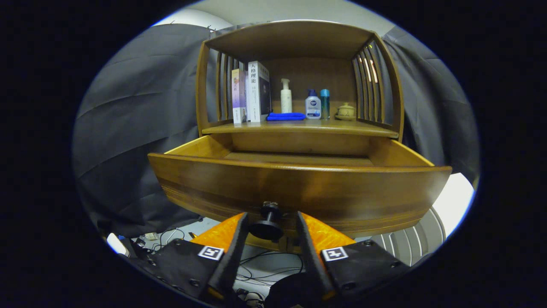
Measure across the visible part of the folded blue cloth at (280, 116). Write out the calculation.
True span: about 13.8 cm
Opposite edges: (267, 117), (306, 116)
Apparent span = sqrt((306 - 267)^2 + (117 - 116)^2) = 39 px
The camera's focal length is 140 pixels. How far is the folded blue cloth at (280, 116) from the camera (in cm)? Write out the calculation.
Depth = focal length * true span / apparent span = 140 * 13.8 / 39 = 49.5 cm
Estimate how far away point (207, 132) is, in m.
0.361
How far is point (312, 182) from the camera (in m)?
0.135
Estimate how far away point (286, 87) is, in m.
0.490
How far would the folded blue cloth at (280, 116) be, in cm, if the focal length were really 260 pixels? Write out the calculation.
Depth = focal length * true span / apparent span = 260 * 13.8 / 39 = 92.0 cm
